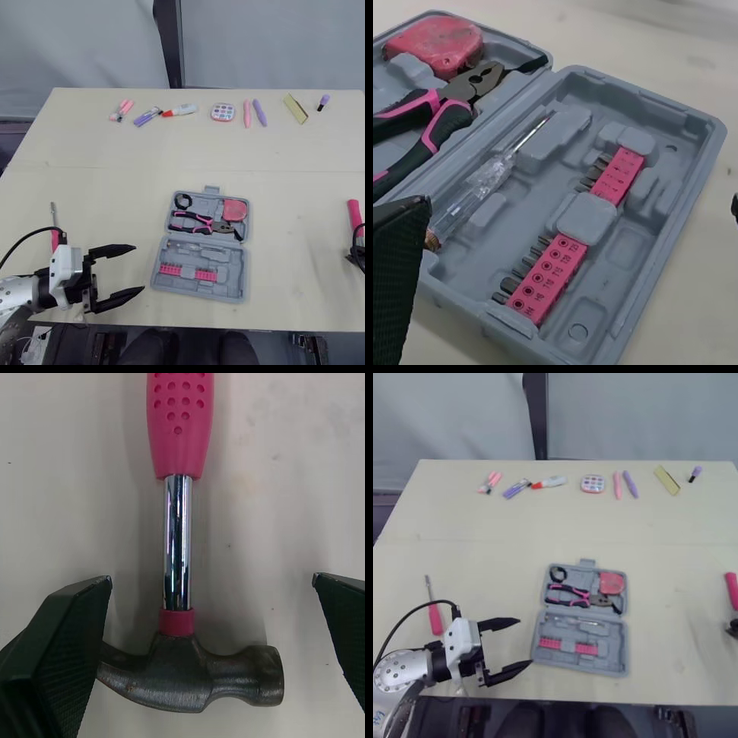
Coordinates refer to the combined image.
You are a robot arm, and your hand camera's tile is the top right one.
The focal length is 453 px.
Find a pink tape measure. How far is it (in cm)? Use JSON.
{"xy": [433, 43], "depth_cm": 32.7}
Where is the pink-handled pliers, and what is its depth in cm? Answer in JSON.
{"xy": [444, 125], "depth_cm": 26.5}
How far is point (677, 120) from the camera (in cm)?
29.1
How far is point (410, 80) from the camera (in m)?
0.301
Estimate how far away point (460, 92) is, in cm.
29.3
